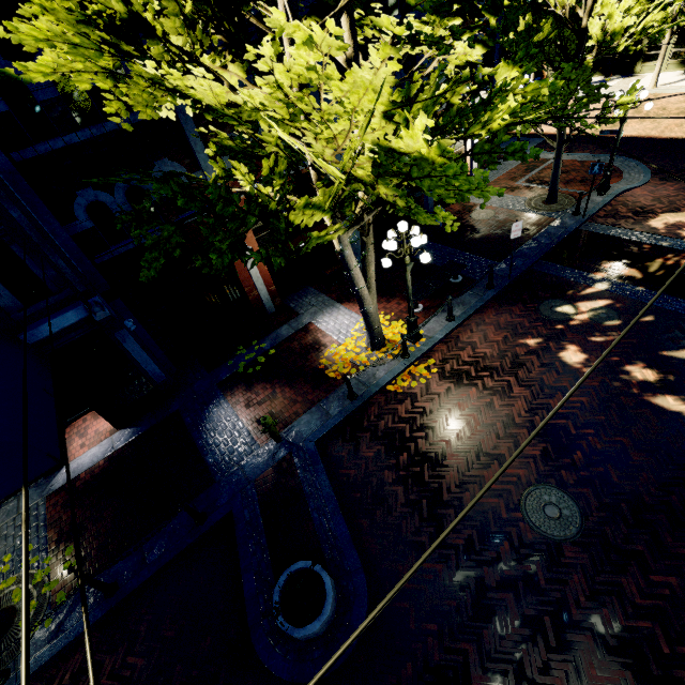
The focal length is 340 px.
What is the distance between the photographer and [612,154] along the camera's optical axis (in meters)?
13.3

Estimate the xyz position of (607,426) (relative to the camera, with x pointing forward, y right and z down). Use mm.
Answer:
(7352, 5686, 1803)

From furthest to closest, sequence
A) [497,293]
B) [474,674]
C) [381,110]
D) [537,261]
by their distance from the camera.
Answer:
[537,261] > [497,293] > [474,674] > [381,110]

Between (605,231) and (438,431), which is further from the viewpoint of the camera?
(605,231)

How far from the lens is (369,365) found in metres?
9.06

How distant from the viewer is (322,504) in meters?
7.29

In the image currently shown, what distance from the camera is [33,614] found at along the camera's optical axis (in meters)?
6.91

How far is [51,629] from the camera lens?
6648 mm

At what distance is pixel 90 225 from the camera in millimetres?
8578

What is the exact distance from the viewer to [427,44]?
4.93 metres

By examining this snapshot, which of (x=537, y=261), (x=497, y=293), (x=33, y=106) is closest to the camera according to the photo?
(x=33, y=106)

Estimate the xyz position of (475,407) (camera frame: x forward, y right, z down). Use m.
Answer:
(8.35, 3.25, 1.58)

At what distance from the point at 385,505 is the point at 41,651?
7.01m

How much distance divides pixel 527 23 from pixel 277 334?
38.8ft

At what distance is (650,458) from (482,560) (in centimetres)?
394

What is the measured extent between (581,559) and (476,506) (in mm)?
1756

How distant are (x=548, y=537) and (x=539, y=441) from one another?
1.96 metres

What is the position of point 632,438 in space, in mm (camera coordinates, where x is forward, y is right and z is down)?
(7074, 5980, 1979)

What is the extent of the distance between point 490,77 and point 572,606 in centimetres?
4071

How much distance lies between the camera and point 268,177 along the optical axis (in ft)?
26.5

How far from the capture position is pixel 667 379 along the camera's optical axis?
7832 mm

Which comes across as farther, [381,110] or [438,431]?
[438,431]

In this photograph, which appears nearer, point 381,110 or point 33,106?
point 381,110
